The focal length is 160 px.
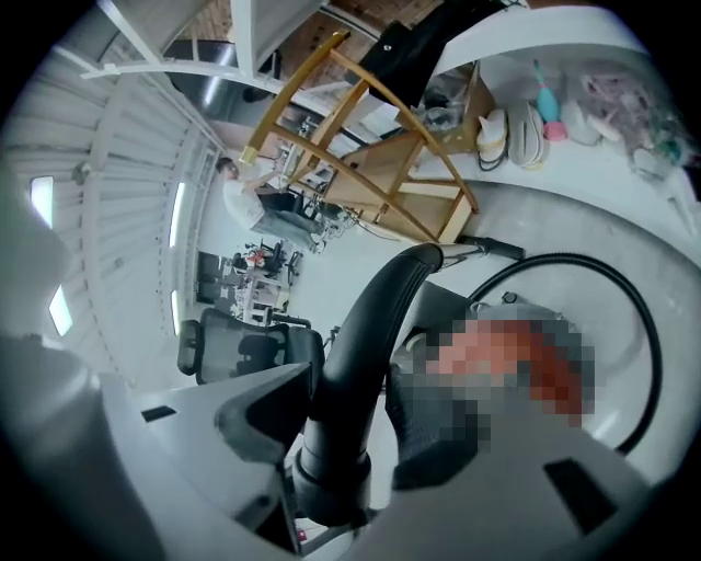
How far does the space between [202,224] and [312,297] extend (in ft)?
13.389

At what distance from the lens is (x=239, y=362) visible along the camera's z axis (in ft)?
2.738

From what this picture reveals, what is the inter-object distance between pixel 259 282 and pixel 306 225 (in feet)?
5.703

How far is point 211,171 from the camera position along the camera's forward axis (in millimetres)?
2821

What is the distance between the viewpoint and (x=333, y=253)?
1.718 metres

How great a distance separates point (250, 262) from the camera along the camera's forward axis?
2.484 m

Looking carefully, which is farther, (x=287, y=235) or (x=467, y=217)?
(x=287, y=235)

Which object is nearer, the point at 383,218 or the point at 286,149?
the point at 383,218

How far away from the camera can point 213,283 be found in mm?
4053

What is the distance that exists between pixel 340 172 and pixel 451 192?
22.77 inches

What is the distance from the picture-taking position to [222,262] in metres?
4.046

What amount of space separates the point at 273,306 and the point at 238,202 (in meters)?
2.068

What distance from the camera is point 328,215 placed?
1483mm

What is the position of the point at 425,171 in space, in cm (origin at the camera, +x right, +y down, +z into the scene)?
(35.9, -53.5, 65.6)

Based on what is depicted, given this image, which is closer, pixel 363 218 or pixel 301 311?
pixel 363 218

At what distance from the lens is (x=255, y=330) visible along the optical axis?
908mm

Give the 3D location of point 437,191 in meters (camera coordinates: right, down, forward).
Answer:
(0.417, -0.442, 0.671)

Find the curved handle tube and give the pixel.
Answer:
[375, 311]
